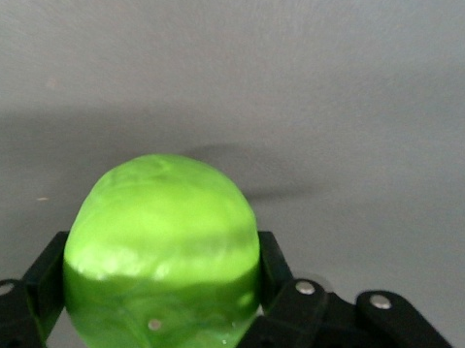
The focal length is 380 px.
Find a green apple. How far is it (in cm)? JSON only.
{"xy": [161, 260], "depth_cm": 10.6}
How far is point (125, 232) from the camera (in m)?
0.110
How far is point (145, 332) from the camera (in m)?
0.106
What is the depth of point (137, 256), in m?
0.106
